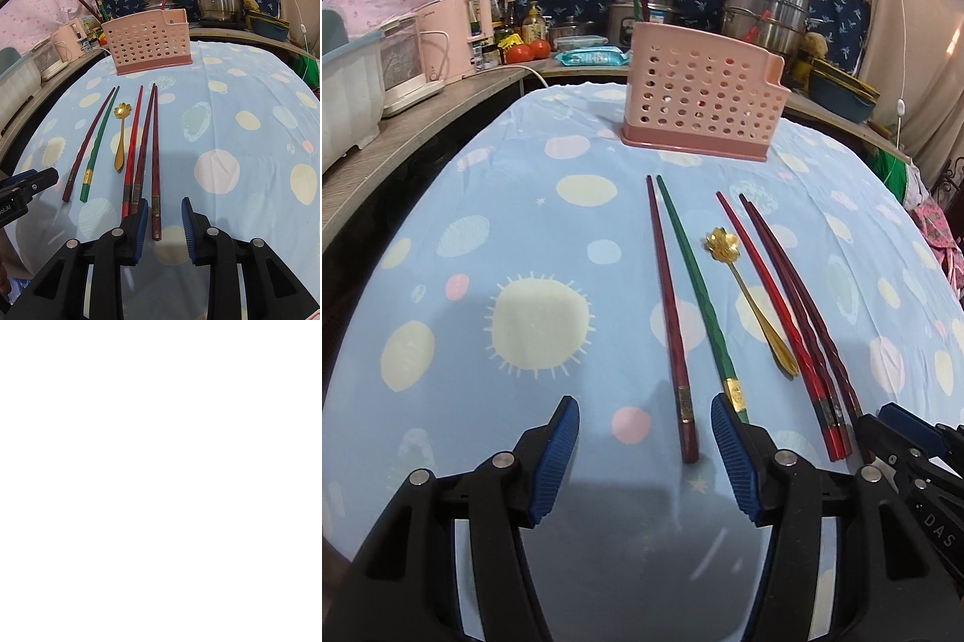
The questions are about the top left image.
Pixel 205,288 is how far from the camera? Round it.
About 0.08 metres
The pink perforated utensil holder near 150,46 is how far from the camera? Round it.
About 0.27 metres
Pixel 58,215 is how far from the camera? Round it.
About 0.15 metres
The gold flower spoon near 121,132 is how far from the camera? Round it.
About 0.20 metres
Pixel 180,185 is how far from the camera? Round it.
About 0.14 metres
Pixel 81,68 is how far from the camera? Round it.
About 0.48 metres
